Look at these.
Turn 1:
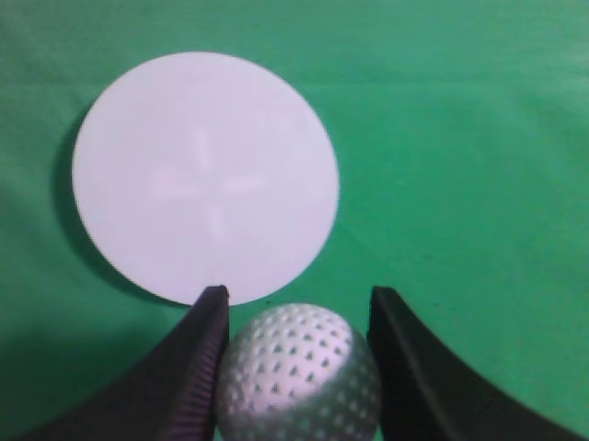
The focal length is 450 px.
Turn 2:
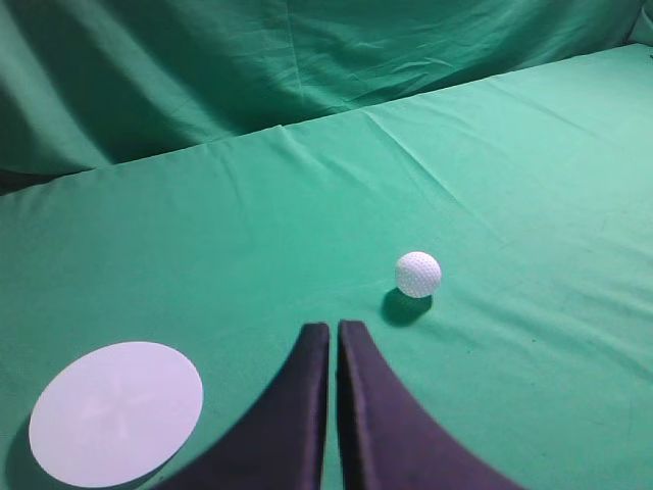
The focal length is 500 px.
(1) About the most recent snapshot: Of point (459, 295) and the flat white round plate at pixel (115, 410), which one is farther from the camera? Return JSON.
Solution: {"value": "point (459, 295)"}
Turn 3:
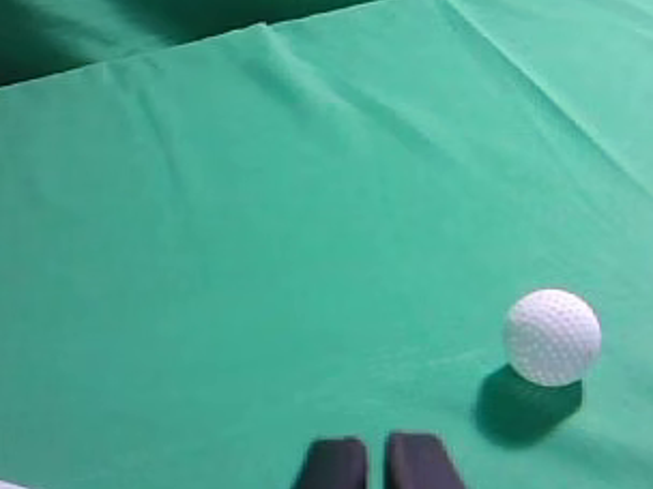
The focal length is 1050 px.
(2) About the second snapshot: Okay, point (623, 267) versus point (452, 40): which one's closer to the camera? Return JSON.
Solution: {"value": "point (623, 267)"}
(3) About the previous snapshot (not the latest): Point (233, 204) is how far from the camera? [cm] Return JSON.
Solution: {"value_cm": 52.1}
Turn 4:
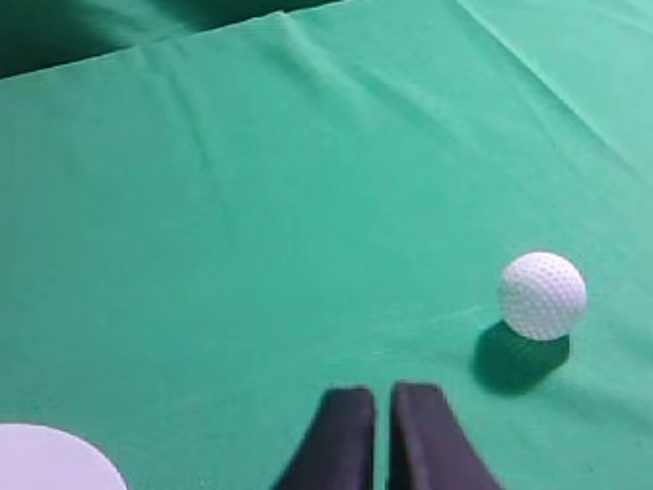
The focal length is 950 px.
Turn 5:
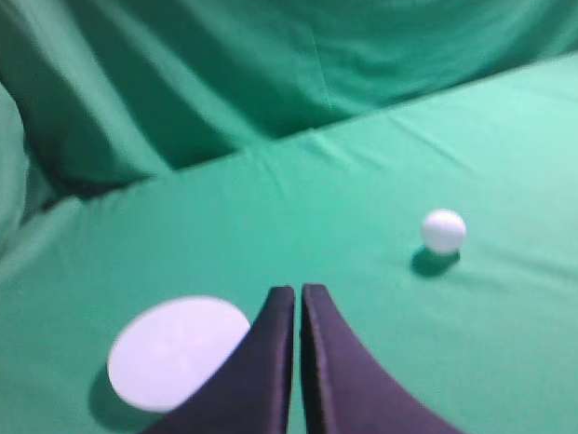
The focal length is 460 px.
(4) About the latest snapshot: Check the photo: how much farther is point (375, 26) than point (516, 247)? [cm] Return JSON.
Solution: {"value_cm": 23.6}
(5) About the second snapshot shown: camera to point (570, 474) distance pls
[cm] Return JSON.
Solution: {"value_cm": 29.2}
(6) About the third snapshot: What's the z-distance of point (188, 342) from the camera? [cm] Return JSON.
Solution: {"value_cm": 44.0}
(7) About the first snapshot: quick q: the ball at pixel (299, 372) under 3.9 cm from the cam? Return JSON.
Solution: {"value": false}
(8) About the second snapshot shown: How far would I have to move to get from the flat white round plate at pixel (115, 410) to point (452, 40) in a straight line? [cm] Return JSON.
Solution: {"value_cm": 59.1}
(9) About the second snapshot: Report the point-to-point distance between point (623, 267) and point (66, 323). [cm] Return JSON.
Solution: {"value_cm": 45.8}
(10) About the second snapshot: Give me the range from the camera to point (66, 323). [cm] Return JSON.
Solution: {"value_cm": 40.4}
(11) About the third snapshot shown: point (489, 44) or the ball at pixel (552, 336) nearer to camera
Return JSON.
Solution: {"value": "ball at pixel (552, 336)"}
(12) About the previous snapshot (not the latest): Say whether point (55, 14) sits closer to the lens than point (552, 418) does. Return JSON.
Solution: {"value": false}
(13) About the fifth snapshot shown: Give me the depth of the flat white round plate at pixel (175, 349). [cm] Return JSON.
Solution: {"value_cm": 35.9}
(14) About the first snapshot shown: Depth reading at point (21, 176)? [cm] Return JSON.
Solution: {"value_cm": 21.9}
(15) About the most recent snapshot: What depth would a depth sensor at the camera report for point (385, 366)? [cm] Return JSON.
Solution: {"value_cm": 31.9}
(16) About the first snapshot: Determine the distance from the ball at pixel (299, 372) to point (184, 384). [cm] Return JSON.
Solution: {"value_cm": 2.5}
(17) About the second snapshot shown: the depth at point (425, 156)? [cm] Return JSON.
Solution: {"value_cm": 56.8}
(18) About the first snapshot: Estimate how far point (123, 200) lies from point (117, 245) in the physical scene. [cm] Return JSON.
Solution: {"value_cm": 2.2}
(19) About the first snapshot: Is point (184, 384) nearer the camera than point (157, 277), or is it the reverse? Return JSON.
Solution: {"value": "point (184, 384)"}
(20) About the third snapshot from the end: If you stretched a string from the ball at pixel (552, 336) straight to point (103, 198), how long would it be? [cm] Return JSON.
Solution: {"value_cm": 24.2}
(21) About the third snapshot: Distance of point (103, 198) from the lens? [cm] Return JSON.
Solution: {"value_cm": 52.2}
